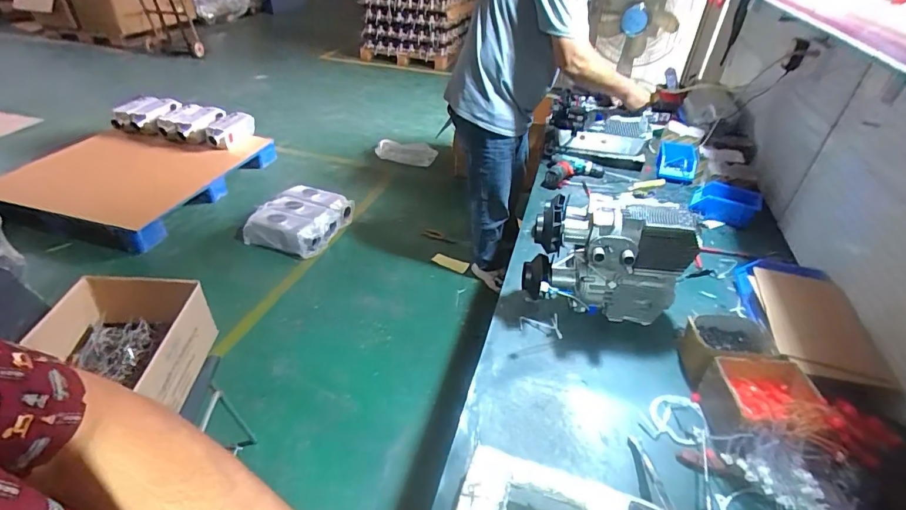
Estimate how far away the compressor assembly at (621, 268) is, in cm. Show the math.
Opposite edges: (525, 262), (693, 261)
Actual span: about 37.4 cm
Span in pixels = sqrt((693 - 525)^2 + (262 - 261)^2) = 168 px
Focal length: about 460 px
Depth = focal length * actual span / span in pixels = 460 * 37.4 / 168 = 102.4 cm
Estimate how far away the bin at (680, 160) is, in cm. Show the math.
Opposite edges: (677, 142), (677, 183)
Actual span: about 15.1 cm
Span in pixels = 183 - 142 = 41 px
Depth = focal length * actual span / span in pixels = 460 * 15.1 / 41 = 169.4 cm
